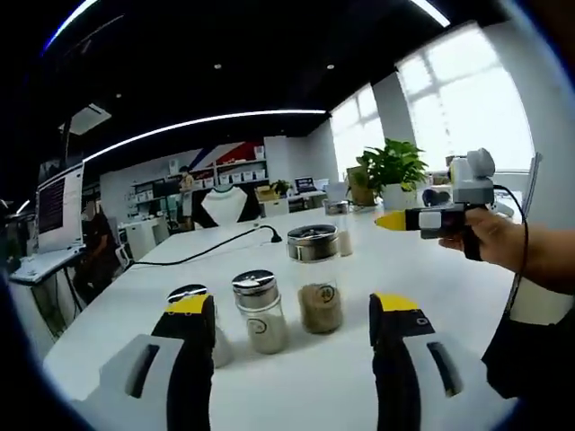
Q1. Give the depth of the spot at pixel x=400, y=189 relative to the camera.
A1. 817 millimeters

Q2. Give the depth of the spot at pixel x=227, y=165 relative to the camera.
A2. 4914 millimeters

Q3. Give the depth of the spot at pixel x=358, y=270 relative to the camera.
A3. 341 millimeters

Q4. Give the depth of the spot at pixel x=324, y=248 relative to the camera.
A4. 179 millimeters

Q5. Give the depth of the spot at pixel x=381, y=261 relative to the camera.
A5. 357 millimeters

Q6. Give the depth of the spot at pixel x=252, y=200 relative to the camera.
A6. 1297 millimeters

